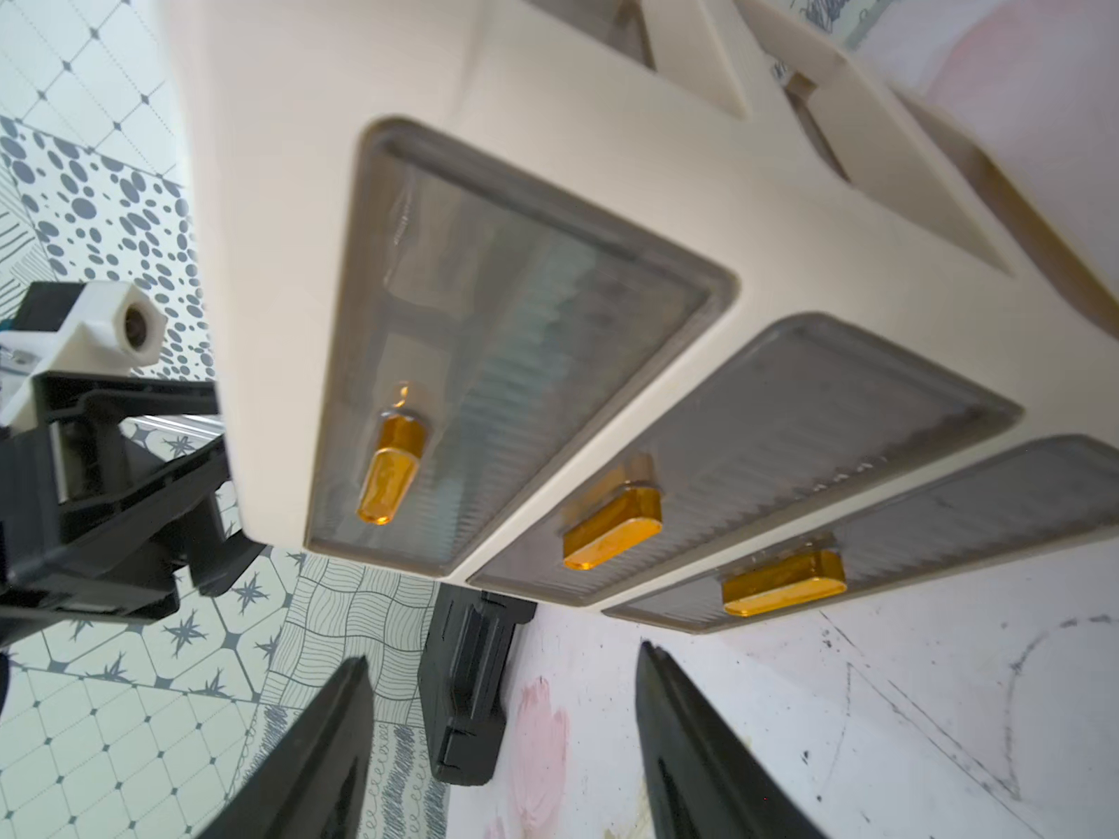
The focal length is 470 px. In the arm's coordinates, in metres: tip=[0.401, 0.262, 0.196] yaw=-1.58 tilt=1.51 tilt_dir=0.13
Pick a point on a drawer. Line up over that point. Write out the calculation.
Drawer: at (1039, 505)
Going straight down, the gripper lands at: (1087, 817)
Error right in the image ≈ 0.059 m (as if seen from straight overhead; perspective puts the point's pixel left of the landing spot)
Error up in the image ≈ 0.042 m
Image right, in the arm's axes = (cos(yaw), sin(yaw)) = (cos(-1.58), sin(-1.58)) = (-0.009, -1.000)
Image up, in the arm's axes = (-sin(yaw), cos(yaw)) = (1.000, -0.009)
Move = error right * image right + error up * image up = 0.059 * (-0.009, -1.000) + 0.042 * (1.000, -0.009) = (0.041, -0.059) m
New position = tip + move = (0.401, 0.262) + (0.041, -0.059) = (0.442, 0.203) m
Distance to move = sqrt(0.041^2 + (-0.059)^2) = 0.072 m
Lined up before moving (within 0.02 m)? 0.072 >= 0.02, so no
